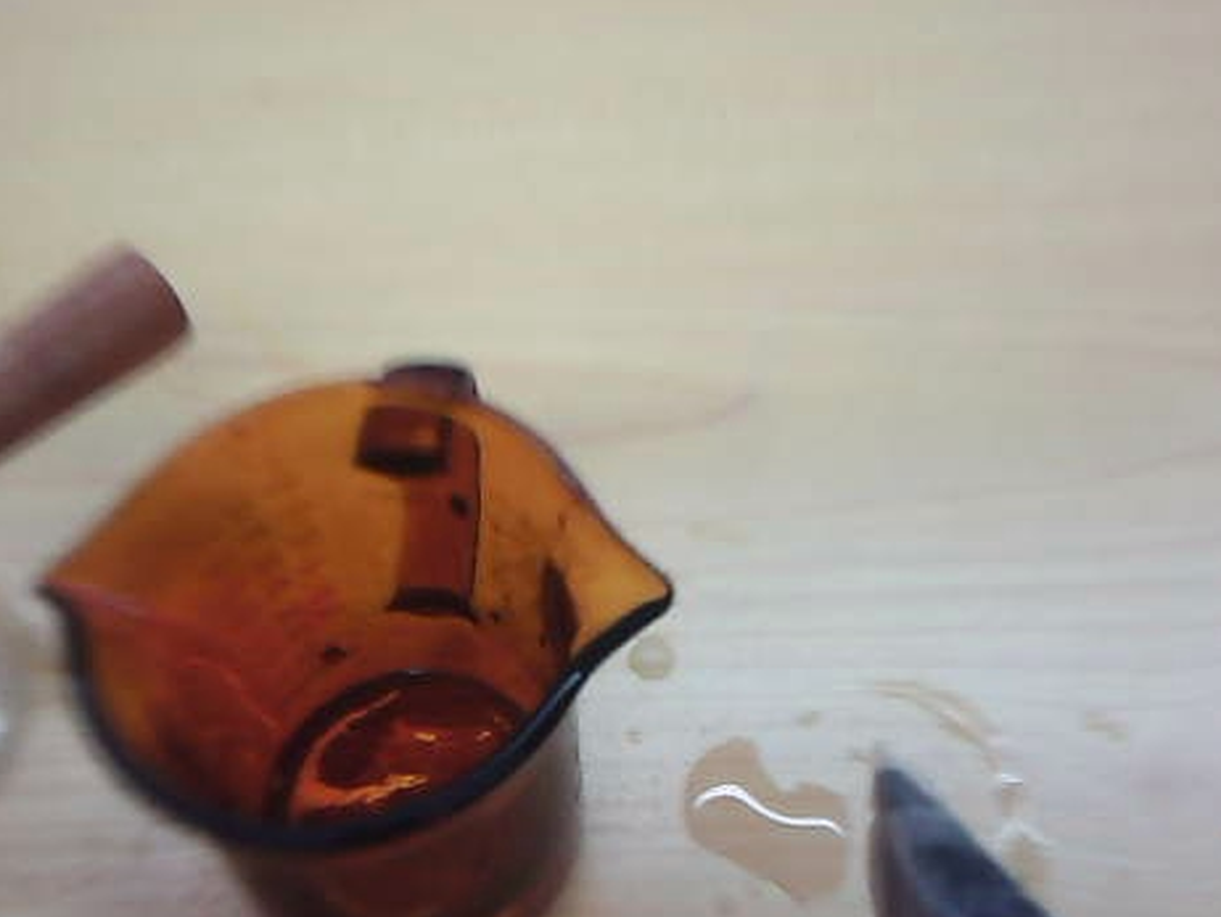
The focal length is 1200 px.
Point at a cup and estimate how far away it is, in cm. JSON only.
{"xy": [355, 672], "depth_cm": 18.2}
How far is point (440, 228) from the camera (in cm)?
25.9
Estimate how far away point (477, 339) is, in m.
0.236
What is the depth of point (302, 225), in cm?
26.3
